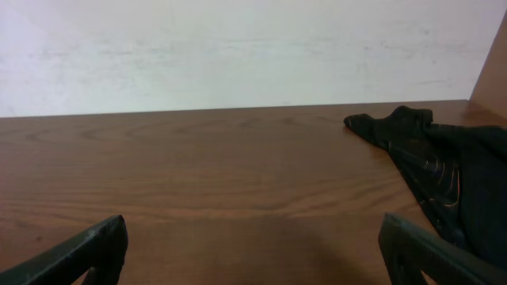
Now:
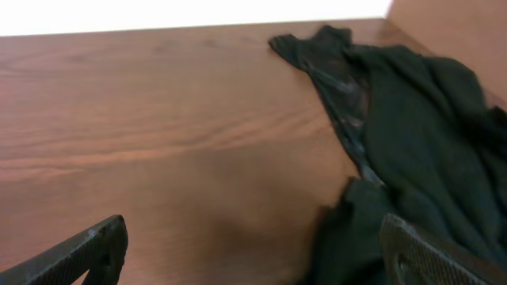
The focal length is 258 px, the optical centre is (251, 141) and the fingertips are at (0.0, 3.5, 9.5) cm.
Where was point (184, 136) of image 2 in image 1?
[265, 201]
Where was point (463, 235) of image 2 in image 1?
out of view
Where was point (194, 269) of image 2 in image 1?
out of view
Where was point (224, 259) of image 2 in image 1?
out of view
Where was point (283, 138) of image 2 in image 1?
[364, 212]
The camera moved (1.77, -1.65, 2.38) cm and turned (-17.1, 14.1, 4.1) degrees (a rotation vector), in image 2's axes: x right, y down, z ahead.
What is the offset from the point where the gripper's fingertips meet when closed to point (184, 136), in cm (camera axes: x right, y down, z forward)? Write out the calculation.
Same point in image 1: (265, 201)
Lens distortion: small
Without the rotation = (265, 201) rotated by (17.1, -14.1, -4.1) degrees = (202, 124)
Disparity in x = 202 - 184 = 18 px
Pixels from centre = 202 - 251 = -49 px
Depth = (focal length × move right - pixels from centre × move ahead) / disparity = (258 × 1.77 - (-49) × 2.38) / 18 = (456.66 - (-116.62)) / 18 = 573.28 / 18 = 31.8 cm
Right of the camera = (x - centre x) × depth / focal length = (184 - 251) × 31.8 / 258 = -8.3 cm
Down from the camera = (y - centre y) × depth / focal length = (136 - 141) × 31.8 / 258 = -0.6 cm
From the fingertips = (right, down, depth) - fingertips = (-8.3, -0.6, 31.8) - (0.0, 3.5, 9.5) = (-8.3, -4.1, 22.3) cm
If I closed now, would that point be between the fingertips? no
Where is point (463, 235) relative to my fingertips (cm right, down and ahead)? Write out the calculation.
Same point in image 1: out of view, so can't triangulate
Depth ≈ 23.1 cm
Right of the camera ≈ 19.2 cm
Down from the camera ≈ 8.6 cm
From the fingertips = (right, down, depth) - fingertips = (19.2, 8.6, 23.1) - (0.0, 3.5, 9.5) = (19.2, 5.1, 13.6) cm
If I closed now, would that point be between the fingertips? no
